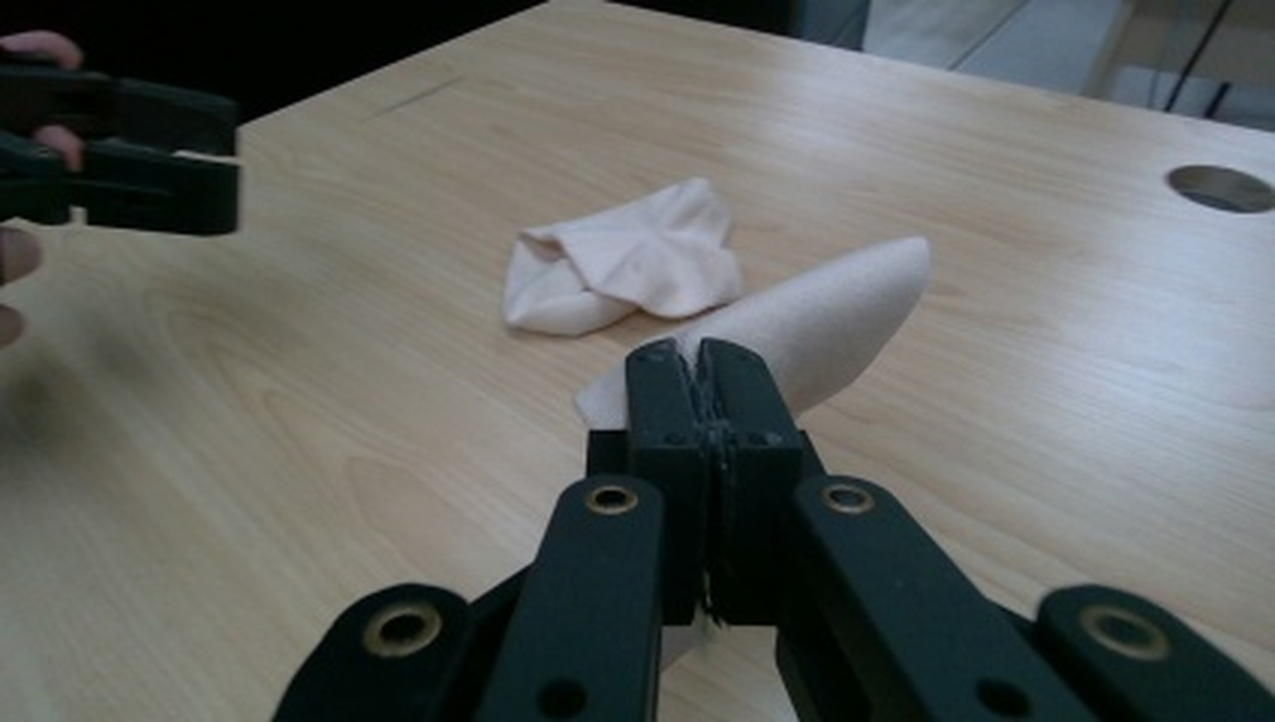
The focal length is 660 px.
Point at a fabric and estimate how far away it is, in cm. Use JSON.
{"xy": [626, 260], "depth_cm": 29.0}
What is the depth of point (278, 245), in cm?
35.0
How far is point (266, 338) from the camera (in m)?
0.30
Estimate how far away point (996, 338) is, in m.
0.27
